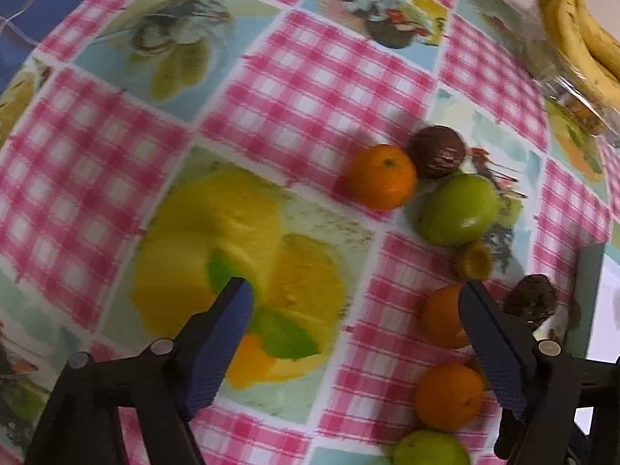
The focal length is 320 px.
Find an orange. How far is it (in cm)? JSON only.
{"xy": [381, 173], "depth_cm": 16.6}
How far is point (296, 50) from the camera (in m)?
0.20
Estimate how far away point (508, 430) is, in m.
0.12
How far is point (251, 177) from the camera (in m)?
0.17
